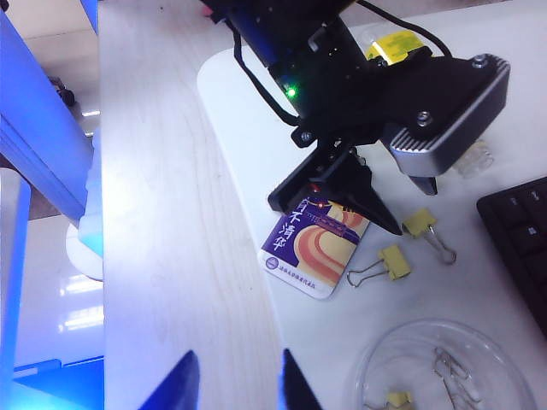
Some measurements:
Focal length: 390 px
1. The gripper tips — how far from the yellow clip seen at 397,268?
roughly 24.2 cm
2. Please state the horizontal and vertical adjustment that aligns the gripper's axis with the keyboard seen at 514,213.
right by 19.8 cm / down by 9.3 cm
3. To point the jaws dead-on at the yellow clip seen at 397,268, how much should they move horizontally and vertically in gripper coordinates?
right by 10.1 cm / down by 12.7 cm
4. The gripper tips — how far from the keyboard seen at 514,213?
roughly 30.5 cm
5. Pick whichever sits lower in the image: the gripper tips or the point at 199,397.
the point at 199,397
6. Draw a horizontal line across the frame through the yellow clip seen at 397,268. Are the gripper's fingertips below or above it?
below
